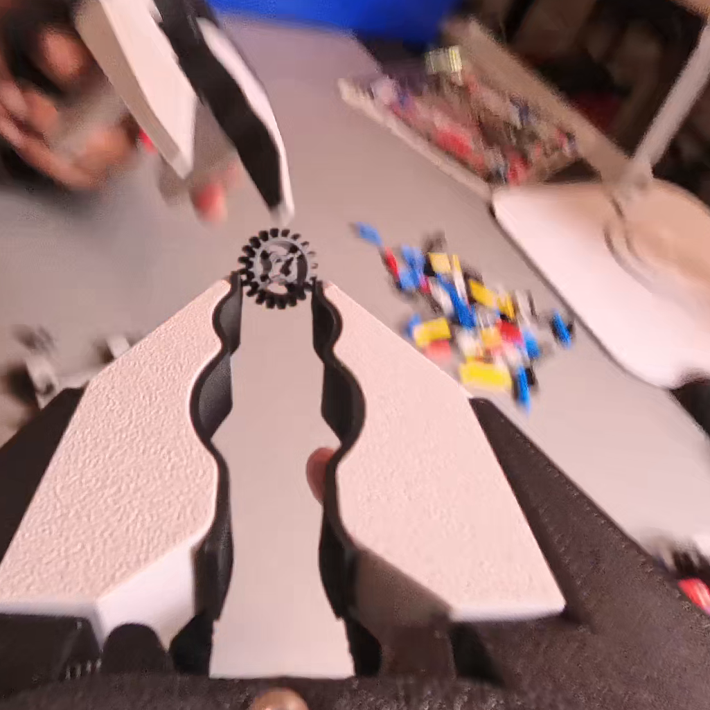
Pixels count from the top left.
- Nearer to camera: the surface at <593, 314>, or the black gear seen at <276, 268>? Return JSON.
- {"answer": "black gear seen at <276, 268>"}
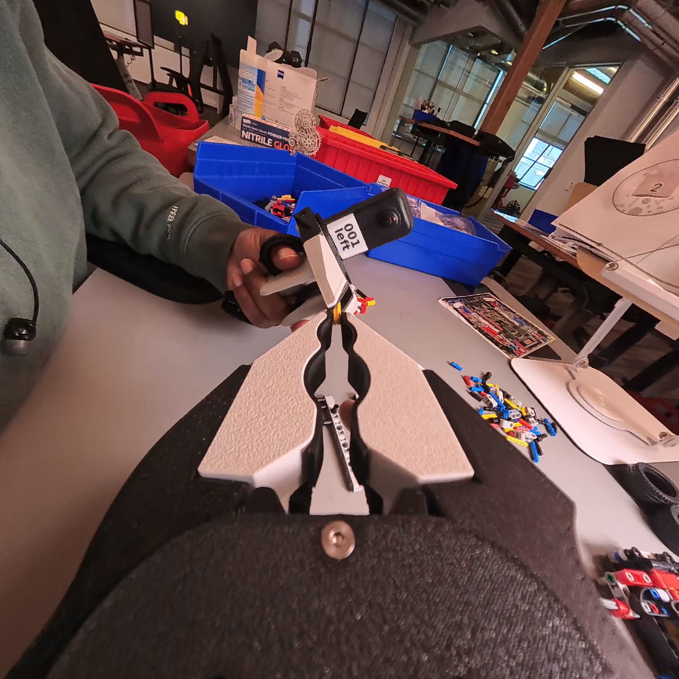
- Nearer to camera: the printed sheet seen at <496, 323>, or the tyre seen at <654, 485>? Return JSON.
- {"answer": "tyre"}
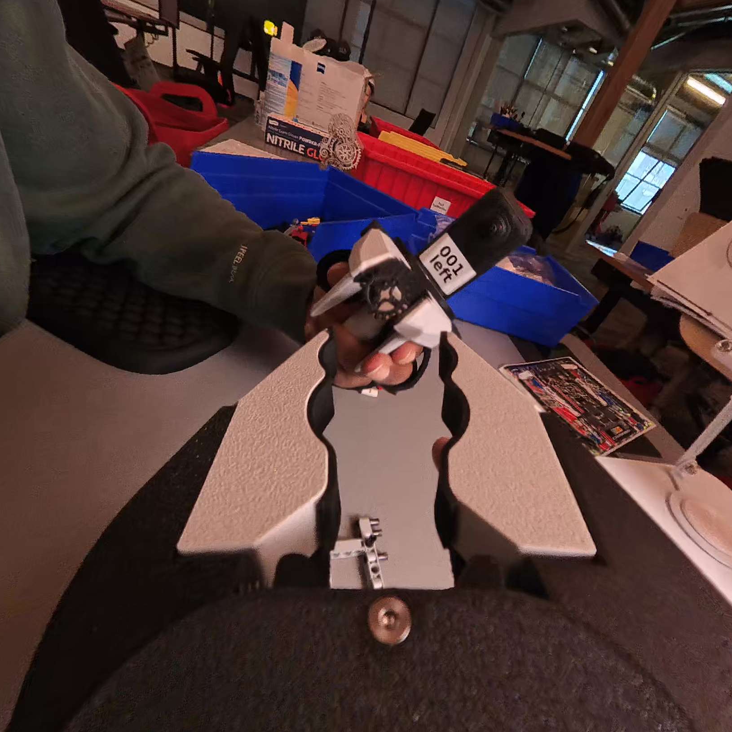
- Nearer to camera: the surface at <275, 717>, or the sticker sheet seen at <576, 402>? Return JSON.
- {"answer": "surface at <275, 717>"}
